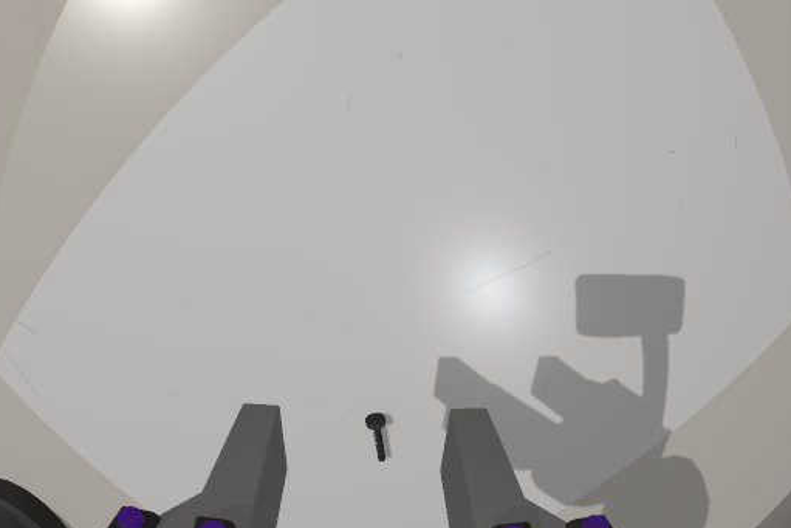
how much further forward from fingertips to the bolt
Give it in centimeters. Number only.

8.5

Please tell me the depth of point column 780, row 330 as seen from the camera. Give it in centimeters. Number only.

21.0

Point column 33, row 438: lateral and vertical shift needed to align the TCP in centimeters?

22.3 to the left, then 11.2 down

